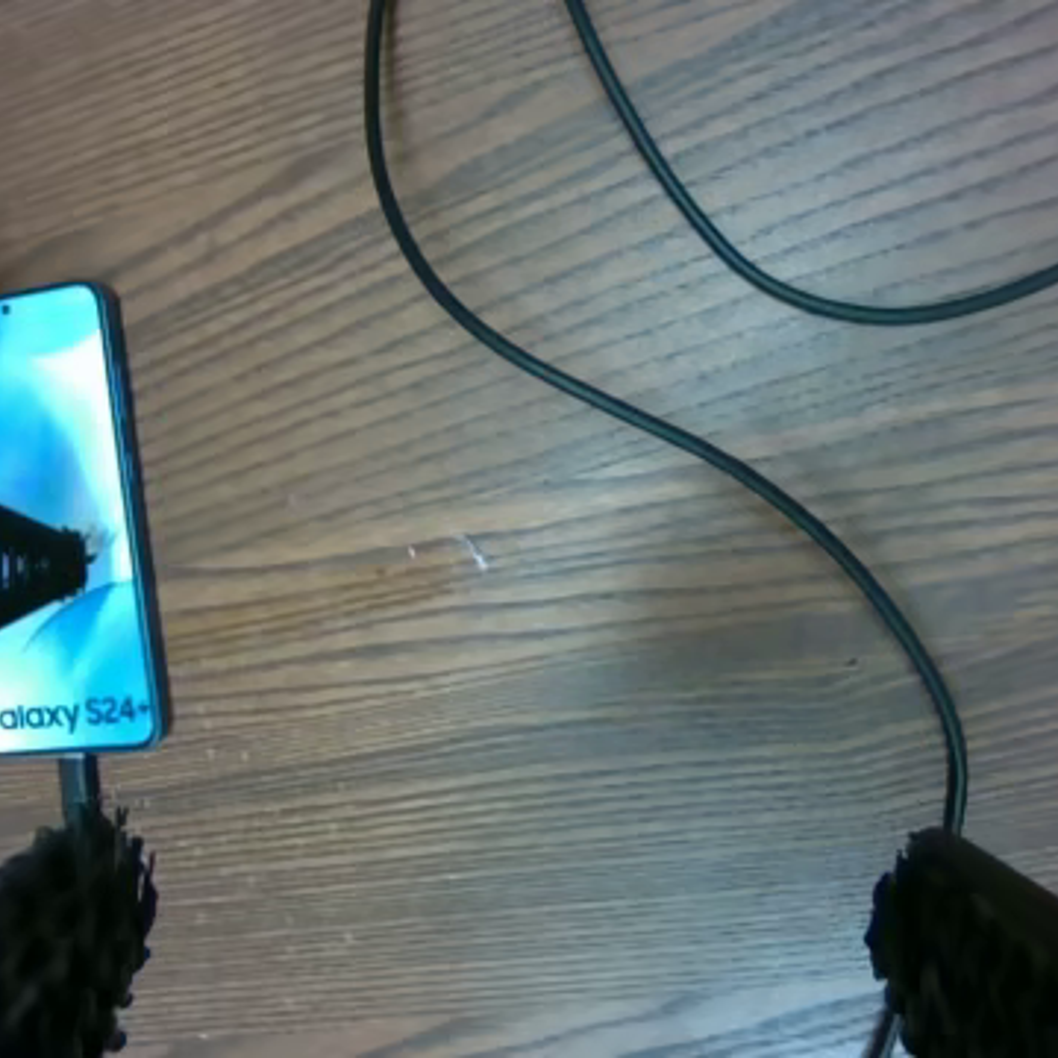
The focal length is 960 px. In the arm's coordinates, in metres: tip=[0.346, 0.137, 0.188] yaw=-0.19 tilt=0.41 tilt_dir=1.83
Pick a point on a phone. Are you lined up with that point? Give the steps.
Phone: pixel (24, 351)
Where the gripper would land: (661, 604)
Gap right in the picture: about -0.214 m
Gap up in the picture: about 0.081 m
Picture right, in the arm's axes = (cos(yaw), sin(yaw)) = (cos(-0.19), sin(-0.19)) = (0.982, -0.189)
Picture up, in the arm's axes = (-sin(yaw), cos(yaw)) = (0.189, 0.982)
Move = gap right * picture right + gap up * picture up = -0.214 * (0.982, -0.189) + 0.081 * (0.189, 0.982) = (-0.195, 0.120) m
Target = tip + move = (0.346, 0.137) + (-0.195, 0.120) = (0.151, 0.257) m
Distance to move = sqrt((-0.195)^2 + 0.120^2) = 0.229 m
Lined up (within 0.02 m)? 0.229 >= 0.02, so no
